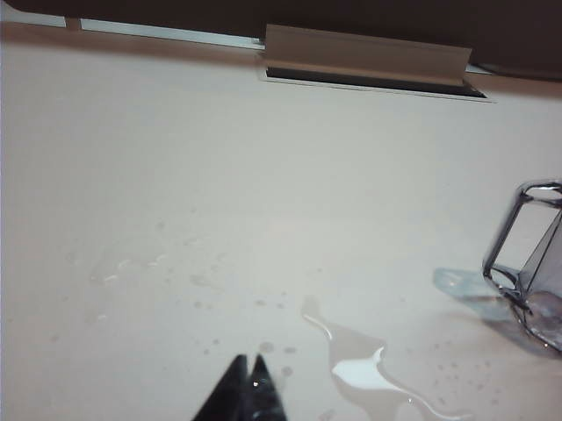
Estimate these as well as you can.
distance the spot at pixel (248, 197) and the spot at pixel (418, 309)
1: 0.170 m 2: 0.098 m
1: 0.170 m
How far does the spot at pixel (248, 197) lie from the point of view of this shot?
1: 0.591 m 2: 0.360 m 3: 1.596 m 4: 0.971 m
2: 0.360 m
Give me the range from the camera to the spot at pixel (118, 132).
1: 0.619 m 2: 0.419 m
2: 0.419 m
